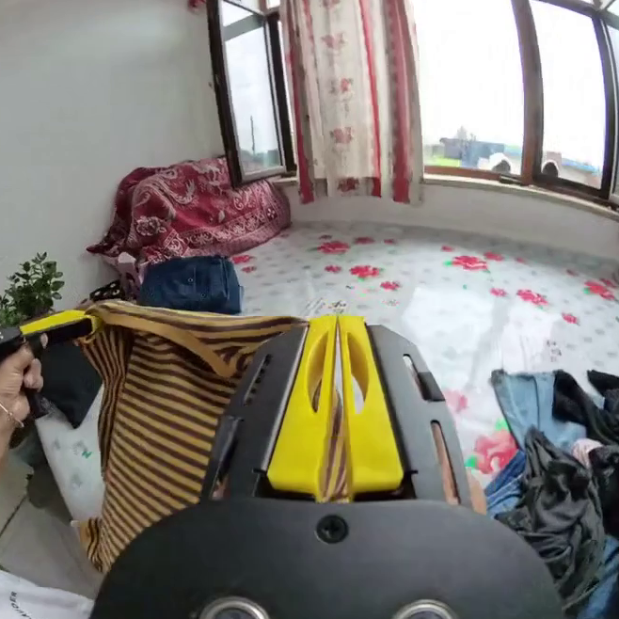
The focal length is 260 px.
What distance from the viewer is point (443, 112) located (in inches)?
50.89

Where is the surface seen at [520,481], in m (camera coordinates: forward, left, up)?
(0.328, -0.395, -0.317)

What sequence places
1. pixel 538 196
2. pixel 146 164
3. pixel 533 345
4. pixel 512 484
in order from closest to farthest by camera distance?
pixel 512 484 < pixel 533 345 < pixel 538 196 < pixel 146 164

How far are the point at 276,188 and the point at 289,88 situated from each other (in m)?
0.72

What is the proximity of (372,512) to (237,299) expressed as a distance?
36.82 inches

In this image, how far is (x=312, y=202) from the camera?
1840mm

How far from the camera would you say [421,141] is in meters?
1.27

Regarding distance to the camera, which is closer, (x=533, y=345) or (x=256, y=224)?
(x=533, y=345)

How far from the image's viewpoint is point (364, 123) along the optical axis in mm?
1366

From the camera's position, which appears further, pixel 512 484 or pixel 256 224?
pixel 256 224

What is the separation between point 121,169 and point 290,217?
4.097 ft

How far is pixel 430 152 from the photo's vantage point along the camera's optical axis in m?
1.47

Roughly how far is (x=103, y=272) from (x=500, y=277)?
2163 mm

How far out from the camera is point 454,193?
1.36 m

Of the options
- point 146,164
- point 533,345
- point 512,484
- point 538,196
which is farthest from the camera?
point 146,164

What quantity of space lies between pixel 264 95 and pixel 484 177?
1.62 meters

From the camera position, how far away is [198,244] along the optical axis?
139.9 cm

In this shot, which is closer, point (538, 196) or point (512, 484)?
point (512, 484)

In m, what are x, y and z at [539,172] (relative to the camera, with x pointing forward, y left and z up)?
(1.148, -1.434, 0.899)

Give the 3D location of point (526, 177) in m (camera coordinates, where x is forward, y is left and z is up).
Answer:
(1.202, -1.349, 0.863)

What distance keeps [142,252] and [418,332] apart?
4.492 ft

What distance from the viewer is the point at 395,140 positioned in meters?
1.33

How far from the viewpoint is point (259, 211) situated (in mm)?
1745
